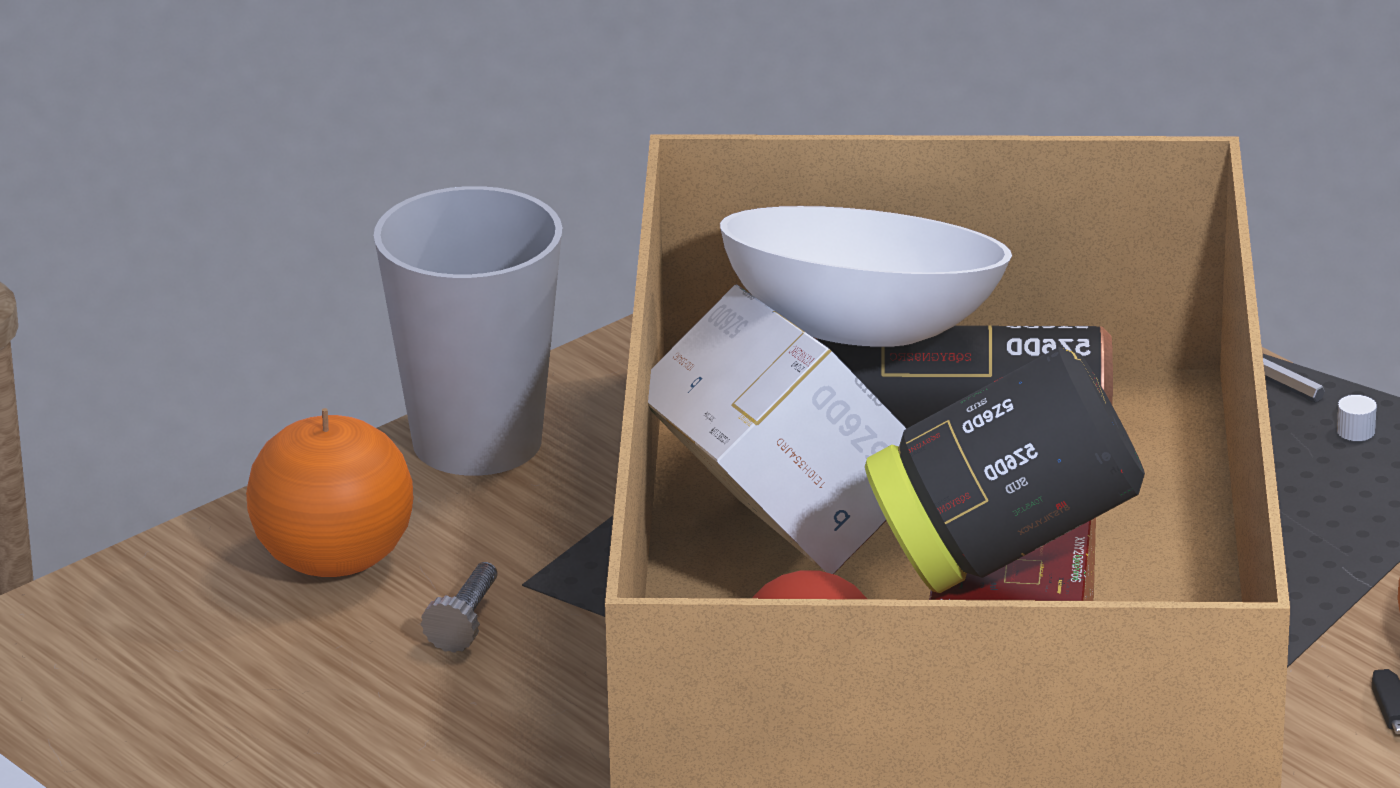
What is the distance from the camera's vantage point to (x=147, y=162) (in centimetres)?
453.5

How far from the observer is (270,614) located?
7.244 ft

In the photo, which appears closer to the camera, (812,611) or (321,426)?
(812,611)

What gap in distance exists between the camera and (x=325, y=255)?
4389 millimetres

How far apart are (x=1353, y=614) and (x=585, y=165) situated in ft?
7.78

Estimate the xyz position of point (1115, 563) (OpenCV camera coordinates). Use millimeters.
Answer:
(177, 72, 2225)

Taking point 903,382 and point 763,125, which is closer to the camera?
point 903,382

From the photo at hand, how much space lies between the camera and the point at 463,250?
2.31 m

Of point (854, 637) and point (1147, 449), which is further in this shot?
point (1147, 449)

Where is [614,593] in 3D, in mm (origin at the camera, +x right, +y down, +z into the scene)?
(-33, 76, 1996)

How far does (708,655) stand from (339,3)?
2.85m

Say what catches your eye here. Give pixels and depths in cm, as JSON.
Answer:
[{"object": "bolt", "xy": [457, 612], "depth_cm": 216.9}, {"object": "box", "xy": [777, 425], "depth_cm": 212.5}]

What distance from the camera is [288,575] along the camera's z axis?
2.23m

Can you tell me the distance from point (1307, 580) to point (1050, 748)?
241 mm

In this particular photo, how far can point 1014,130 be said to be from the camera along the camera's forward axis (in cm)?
456.1

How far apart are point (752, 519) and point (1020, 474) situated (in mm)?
255

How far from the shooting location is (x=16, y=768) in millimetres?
1165

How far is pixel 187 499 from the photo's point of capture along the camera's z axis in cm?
406.0
